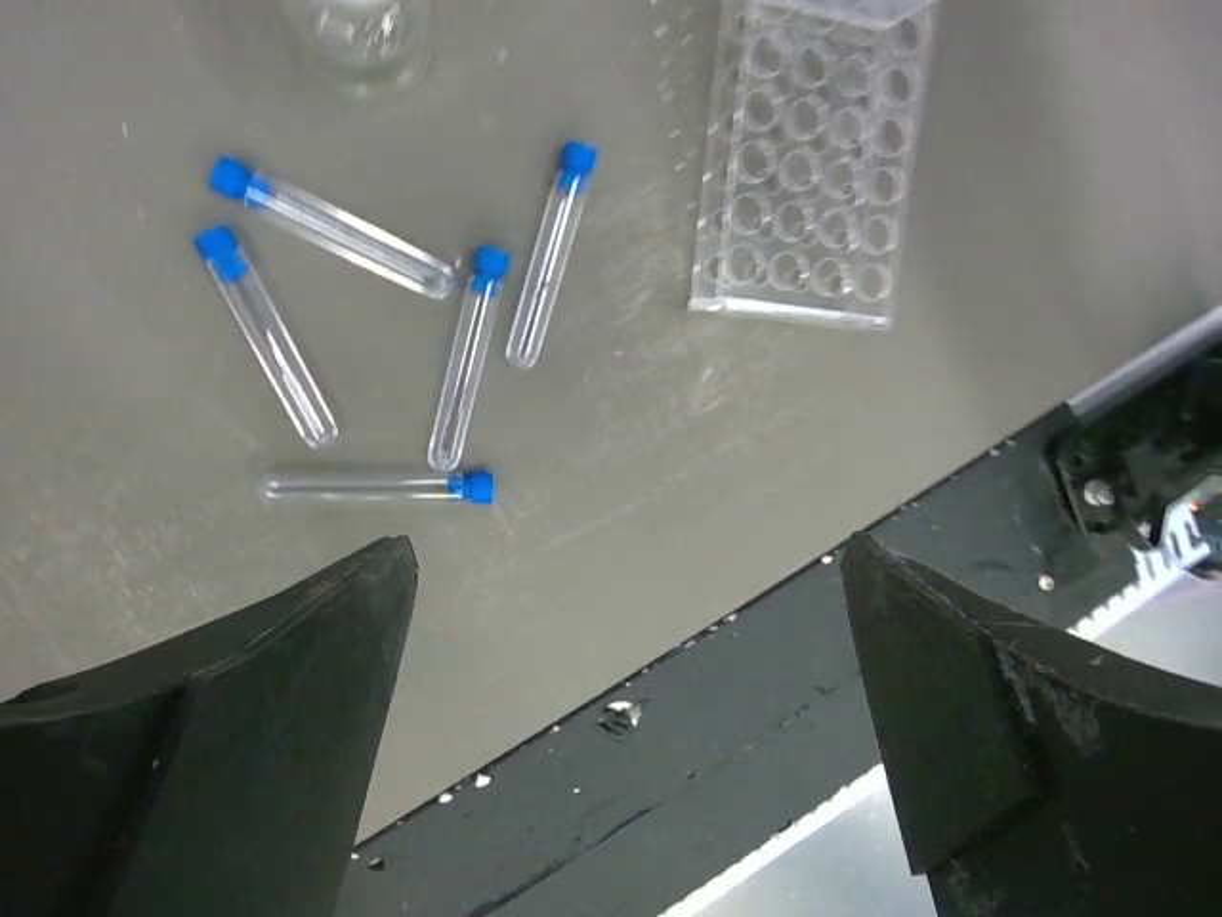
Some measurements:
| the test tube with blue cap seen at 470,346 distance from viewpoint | 29 cm. |
